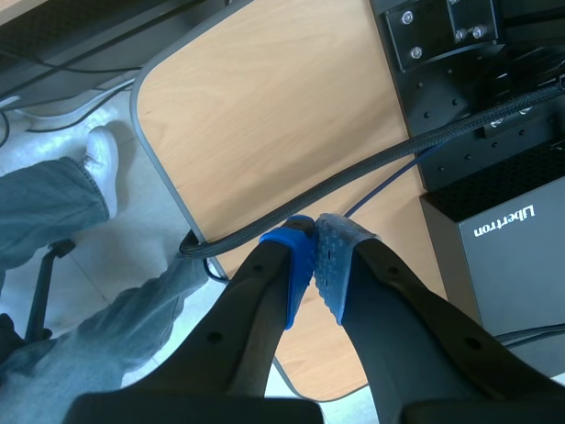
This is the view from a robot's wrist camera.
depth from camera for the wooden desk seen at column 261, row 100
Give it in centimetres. approx. 34.0cm
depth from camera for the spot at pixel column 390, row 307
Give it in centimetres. approx. 8.4cm
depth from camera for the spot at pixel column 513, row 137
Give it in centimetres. approx. 37.4cm
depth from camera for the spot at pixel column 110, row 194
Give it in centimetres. approx. 97.0cm
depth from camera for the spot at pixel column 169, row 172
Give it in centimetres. approx. 35.7cm
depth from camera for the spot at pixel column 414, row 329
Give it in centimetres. approx. 7.5cm
